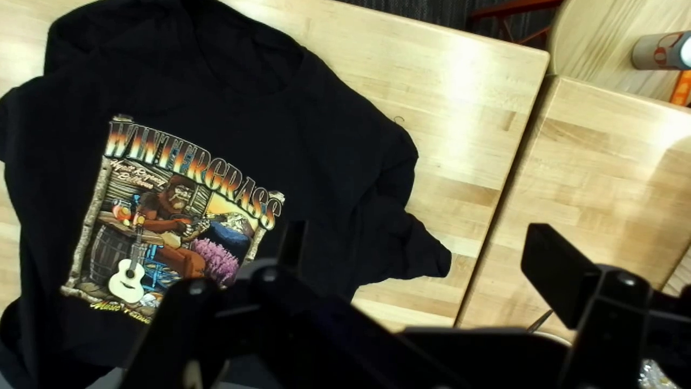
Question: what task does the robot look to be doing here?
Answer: Probably handling or folding a t-shirt

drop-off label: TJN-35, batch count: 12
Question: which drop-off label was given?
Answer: The drop-off label is TJN-35.

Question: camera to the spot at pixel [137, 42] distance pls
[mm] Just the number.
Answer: 490

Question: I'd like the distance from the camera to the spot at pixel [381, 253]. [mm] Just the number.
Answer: 548

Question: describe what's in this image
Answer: A black t-shirt with a colorful printed graphic lies spread on a light wood tabletop, with dark gripper parts in the foreground.

